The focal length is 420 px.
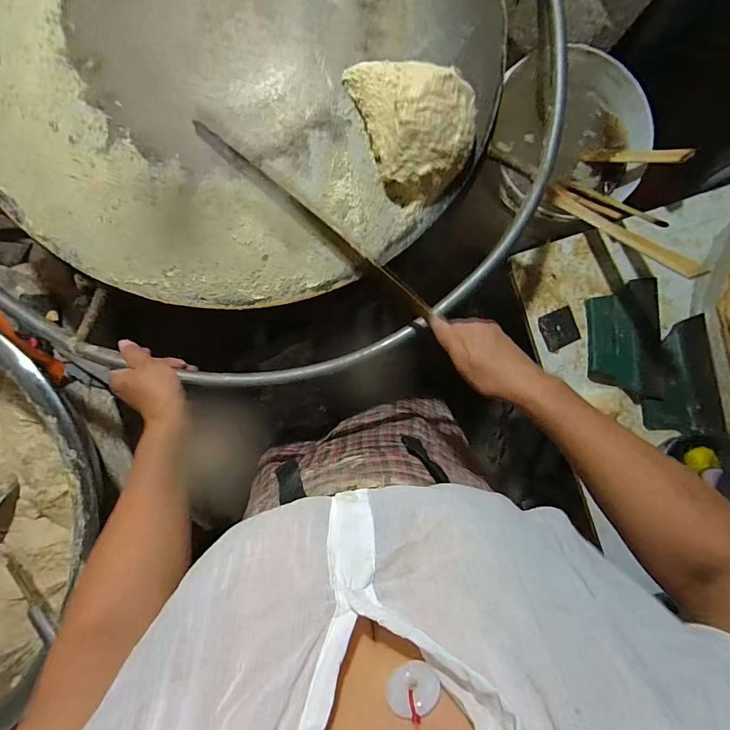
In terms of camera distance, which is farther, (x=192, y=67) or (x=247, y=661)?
(x=192, y=67)

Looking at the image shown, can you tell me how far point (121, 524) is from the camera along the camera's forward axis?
0.382 metres

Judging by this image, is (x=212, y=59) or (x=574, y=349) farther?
(x=574, y=349)

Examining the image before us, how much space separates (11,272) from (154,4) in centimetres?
44.6

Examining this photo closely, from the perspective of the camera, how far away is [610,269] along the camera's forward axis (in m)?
0.703

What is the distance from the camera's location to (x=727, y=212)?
71.1 centimetres

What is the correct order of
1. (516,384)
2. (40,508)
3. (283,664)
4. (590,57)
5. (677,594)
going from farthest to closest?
(590,57) > (40,508) > (516,384) > (677,594) > (283,664)

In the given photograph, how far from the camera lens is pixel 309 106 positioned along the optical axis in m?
0.481

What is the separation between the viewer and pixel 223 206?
1.566 ft

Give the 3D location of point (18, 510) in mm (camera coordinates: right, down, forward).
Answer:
(-512, 215, 622)

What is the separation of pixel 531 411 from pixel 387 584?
246 millimetres

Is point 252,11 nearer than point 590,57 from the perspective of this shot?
Yes

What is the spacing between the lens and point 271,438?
1307 mm

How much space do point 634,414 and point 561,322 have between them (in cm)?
20.1

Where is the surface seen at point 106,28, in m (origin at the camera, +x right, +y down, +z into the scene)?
(-0.286, -0.373, 0.466)

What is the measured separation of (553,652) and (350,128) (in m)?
0.510

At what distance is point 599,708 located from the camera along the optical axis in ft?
0.549

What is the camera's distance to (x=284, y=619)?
0.676 feet

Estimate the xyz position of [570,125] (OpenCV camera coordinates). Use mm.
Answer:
(374, -436, 764)

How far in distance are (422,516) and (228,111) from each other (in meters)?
0.474

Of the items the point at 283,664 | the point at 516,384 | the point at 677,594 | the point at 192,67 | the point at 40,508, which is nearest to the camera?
the point at 283,664

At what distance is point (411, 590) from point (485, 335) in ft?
0.935

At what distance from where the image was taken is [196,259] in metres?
0.478
